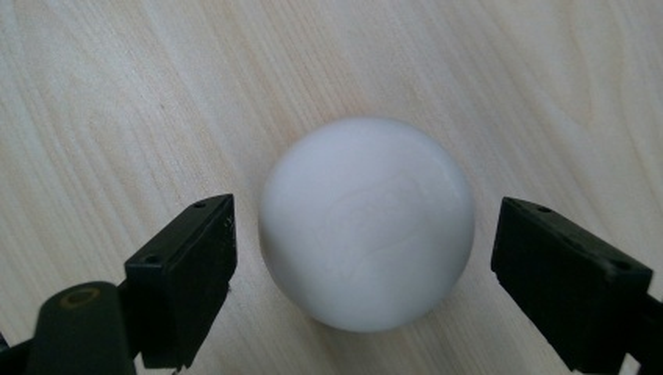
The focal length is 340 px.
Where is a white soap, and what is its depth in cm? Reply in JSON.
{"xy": [366, 222], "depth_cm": 9.7}
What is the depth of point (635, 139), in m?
0.13
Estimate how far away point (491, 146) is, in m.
0.13
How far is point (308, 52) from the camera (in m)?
0.13
